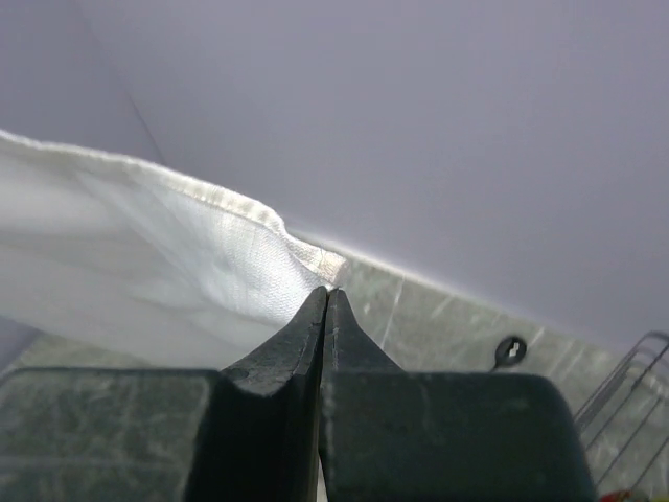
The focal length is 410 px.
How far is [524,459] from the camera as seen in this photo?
2.9 centimetres

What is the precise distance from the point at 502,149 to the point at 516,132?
0.094 feet

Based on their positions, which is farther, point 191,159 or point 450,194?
point 191,159

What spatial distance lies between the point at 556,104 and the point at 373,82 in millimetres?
205

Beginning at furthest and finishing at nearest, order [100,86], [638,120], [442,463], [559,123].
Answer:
[100,86] > [559,123] > [638,120] > [442,463]

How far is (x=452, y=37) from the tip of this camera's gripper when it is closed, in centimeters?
36.8

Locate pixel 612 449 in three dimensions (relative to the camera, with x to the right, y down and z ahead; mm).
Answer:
(363, 270, 548)

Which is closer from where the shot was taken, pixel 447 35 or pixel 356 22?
pixel 447 35

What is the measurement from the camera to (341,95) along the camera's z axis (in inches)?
21.12

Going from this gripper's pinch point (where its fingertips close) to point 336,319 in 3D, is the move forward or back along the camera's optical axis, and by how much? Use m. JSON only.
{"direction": "back", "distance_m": 0.038}

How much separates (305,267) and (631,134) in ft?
1.297

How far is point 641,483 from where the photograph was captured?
0.521m

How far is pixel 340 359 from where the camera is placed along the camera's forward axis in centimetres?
8.4

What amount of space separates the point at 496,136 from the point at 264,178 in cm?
43.7

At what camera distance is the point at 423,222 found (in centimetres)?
63.7

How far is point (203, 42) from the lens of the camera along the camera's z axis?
58.4 centimetres

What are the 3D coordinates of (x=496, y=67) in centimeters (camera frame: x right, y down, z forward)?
(15.5, -18.3, 41.2)

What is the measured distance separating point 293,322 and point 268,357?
0.078ft

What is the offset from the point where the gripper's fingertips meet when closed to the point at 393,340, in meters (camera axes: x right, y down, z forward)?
(0.089, 0.132, 0.525)

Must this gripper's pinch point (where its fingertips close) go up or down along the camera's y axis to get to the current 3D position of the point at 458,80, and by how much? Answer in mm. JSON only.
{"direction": "up", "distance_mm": 200}

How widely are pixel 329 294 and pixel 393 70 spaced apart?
405mm

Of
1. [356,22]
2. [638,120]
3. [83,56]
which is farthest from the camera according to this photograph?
[83,56]

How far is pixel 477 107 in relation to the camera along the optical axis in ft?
1.487

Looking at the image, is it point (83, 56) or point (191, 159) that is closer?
point (83, 56)

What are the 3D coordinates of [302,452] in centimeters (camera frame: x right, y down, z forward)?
(-0.6, 3.1, 6.3)

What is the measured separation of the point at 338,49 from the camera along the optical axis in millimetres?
487

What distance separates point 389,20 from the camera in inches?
16.96
